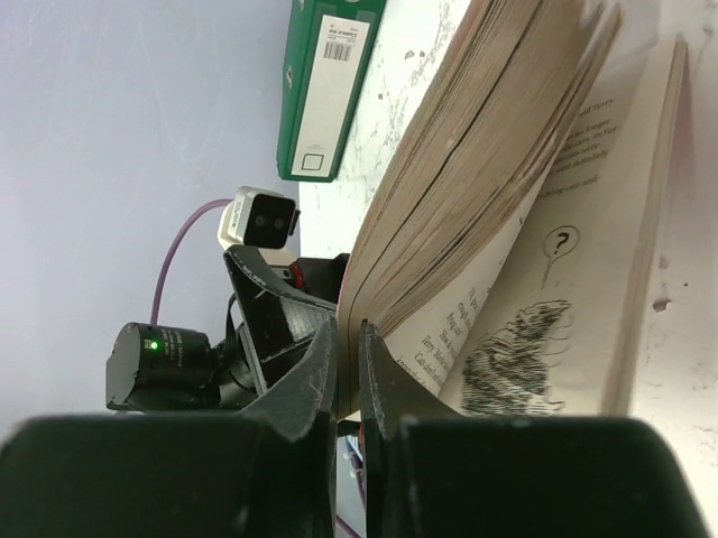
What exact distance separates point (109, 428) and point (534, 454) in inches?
1.30

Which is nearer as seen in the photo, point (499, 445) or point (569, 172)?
point (499, 445)

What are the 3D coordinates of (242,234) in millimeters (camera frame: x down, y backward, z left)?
(-26, -316, 82)

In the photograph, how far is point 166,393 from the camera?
307mm

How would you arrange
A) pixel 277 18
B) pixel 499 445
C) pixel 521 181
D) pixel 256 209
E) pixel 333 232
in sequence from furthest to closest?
pixel 277 18
pixel 333 232
pixel 256 209
pixel 521 181
pixel 499 445

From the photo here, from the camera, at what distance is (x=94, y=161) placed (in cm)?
65.0

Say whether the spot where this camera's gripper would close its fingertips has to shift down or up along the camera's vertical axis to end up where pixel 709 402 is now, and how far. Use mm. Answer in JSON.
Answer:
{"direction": "down", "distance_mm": 37}

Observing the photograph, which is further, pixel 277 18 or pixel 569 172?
pixel 277 18

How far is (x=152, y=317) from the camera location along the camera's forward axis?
705 mm

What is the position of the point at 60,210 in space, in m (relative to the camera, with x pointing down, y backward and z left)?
(-0.089, -0.646, 0.441)

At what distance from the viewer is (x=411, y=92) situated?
0.387 meters

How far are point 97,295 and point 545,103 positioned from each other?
0.715 m

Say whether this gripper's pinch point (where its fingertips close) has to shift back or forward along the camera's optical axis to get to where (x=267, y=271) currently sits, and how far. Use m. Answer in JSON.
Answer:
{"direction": "forward", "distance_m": 0.120}

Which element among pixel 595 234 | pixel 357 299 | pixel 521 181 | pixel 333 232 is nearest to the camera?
pixel 357 299

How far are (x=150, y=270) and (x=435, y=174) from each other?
2.186 ft

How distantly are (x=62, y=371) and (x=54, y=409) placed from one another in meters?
0.066

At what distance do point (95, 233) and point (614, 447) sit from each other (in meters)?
0.771

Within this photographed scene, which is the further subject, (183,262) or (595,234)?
(183,262)

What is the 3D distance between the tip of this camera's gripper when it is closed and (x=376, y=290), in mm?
19

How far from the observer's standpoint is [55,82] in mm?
609

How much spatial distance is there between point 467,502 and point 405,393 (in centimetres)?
5.3

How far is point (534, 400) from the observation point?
21.2 cm

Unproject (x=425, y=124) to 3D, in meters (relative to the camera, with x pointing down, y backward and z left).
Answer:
(-0.054, -0.164, -0.026)

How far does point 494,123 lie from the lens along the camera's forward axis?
0.178m

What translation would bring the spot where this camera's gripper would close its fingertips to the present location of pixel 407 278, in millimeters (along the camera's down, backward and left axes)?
(-18, -15, -21)

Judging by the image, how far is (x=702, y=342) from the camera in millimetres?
190

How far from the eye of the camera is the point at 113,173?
2.178 ft
